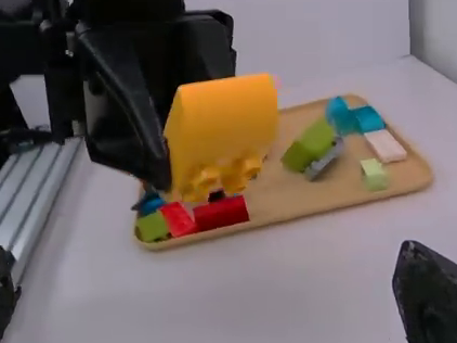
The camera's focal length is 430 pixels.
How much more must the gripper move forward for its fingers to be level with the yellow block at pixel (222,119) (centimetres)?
about 4.9 cm
